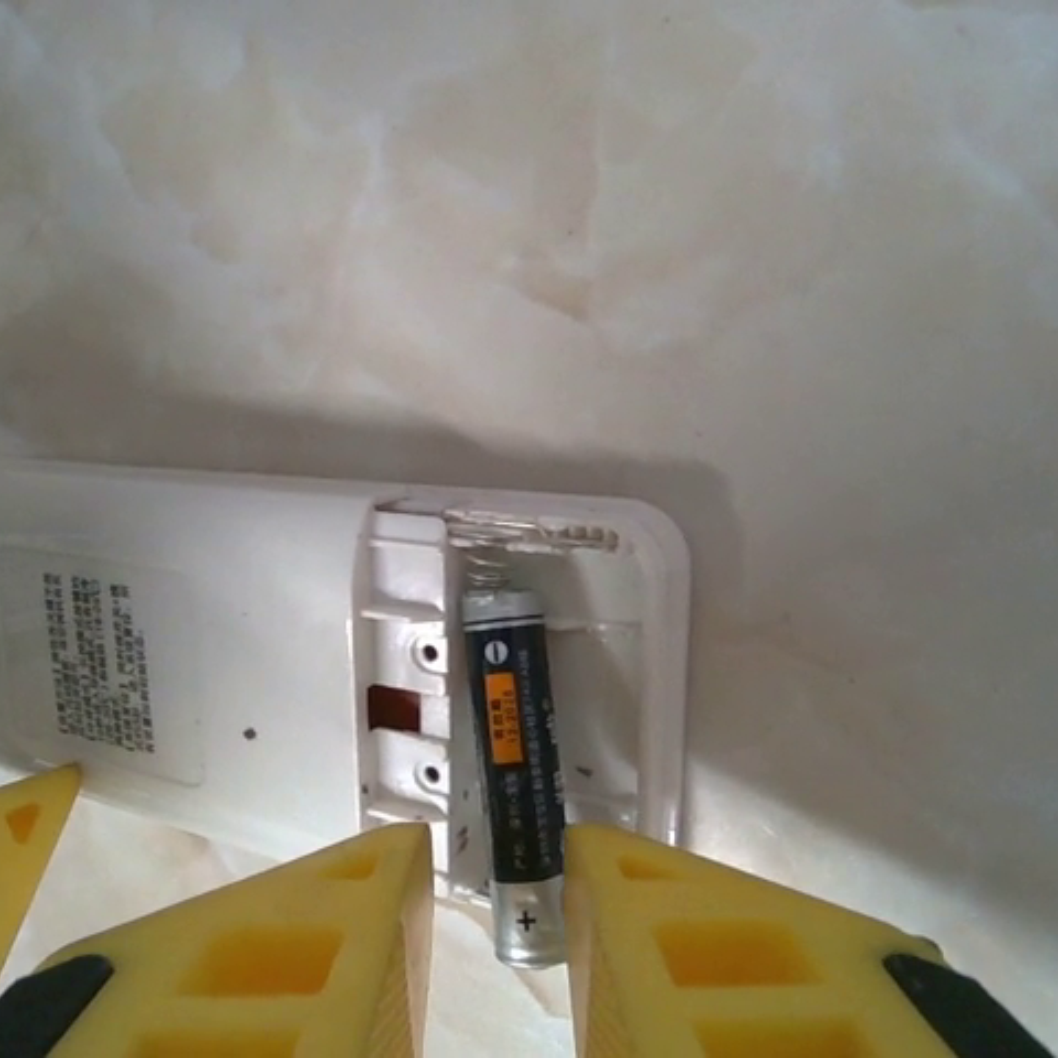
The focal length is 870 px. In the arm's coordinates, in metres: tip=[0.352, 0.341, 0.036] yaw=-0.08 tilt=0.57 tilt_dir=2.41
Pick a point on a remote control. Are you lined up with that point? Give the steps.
Remote control: pixel (142, 662)
Going straight down, the gripper lands at: (537, 829)
Error right in the picture ≈ -0.059 m
Error up in the picture ≈ 0.014 m
Picture right, in the arm's axes = (cos(yaw), sin(yaw)) = (cos(-0.08), sin(-0.08)) = (0.997, -0.080)
Picture up, in the arm's axes = (-sin(yaw), cos(yaw)) = (0.080, 0.997)
Move = error right · picture right + error up · picture up = -0.059 · (0.997, -0.080) + 0.014 · (0.080, 0.997) = (-0.058, 0.019) m
Goal = tip + move = (0.352, 0.341) + (-0.058, 0.019) = (0.294, 0.360) m
Length of the move = √((-0.058)² + 0.019²) = 0.061 m
Lined up (within 0.02 m)? 0.061 ≥ 0.02, so no
